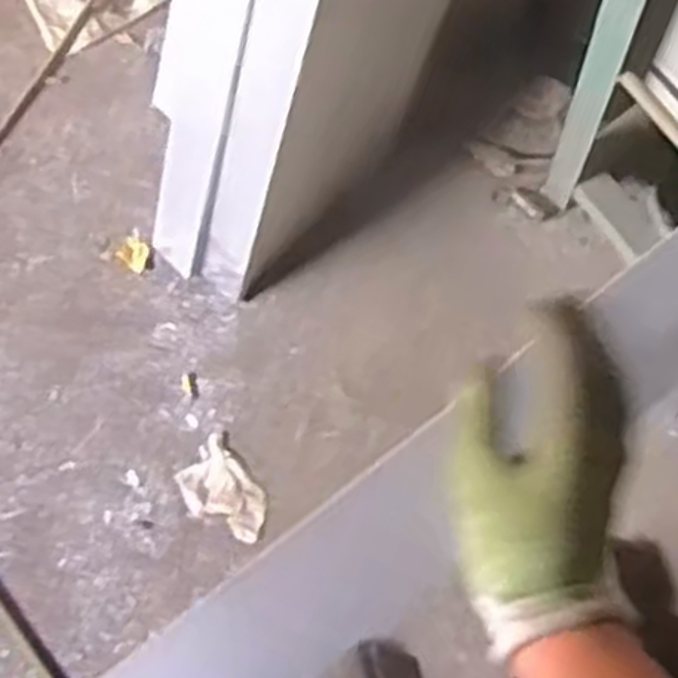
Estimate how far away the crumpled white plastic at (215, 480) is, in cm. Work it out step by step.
Edge pixels: (199, 449), (260, 536)
Real size ≈ 15.0 cm
Size in pixels = √((260 − 199)² + (536 − 449)²) = 106 px
Focal length ≈ 1070 px
Distance = focal length × real size ÷ size in pixels = 1070 × 15.0 ÷ 106 = 151.4 cm
